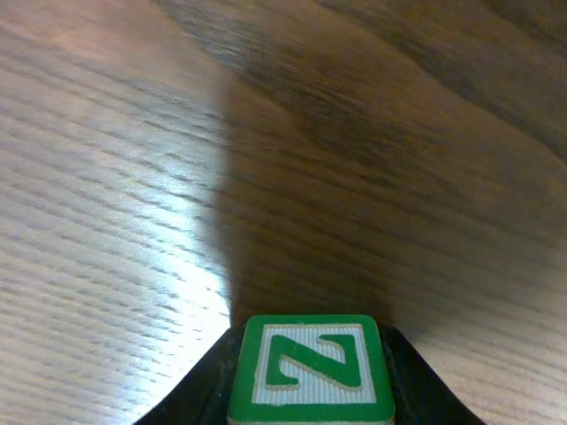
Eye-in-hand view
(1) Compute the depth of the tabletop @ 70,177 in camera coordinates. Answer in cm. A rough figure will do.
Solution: 8 centimeters.
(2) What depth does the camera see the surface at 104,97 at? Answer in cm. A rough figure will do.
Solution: 8 centimeters.
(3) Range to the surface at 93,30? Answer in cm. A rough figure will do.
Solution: 7 centimeters.
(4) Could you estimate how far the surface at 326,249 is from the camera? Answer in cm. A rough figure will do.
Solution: 8 centimeters.
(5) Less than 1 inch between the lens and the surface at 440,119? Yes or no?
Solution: No.
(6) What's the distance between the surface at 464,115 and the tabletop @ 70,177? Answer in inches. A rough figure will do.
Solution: 3 inches.
